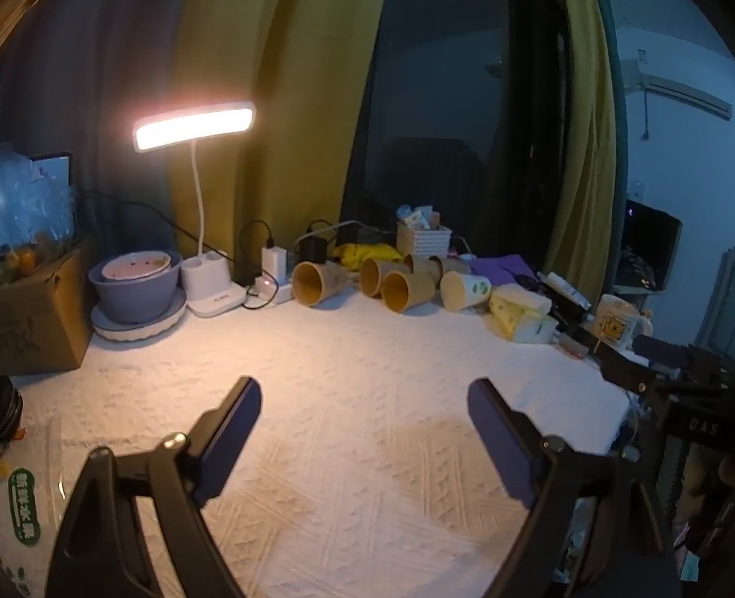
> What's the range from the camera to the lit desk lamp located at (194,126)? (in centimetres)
25.9 centimetres.
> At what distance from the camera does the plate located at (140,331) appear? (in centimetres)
32.0 centimetres.
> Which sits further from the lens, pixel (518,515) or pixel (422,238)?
Pixel (422,238).
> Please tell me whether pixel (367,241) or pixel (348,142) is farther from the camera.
Pixel (367,241).
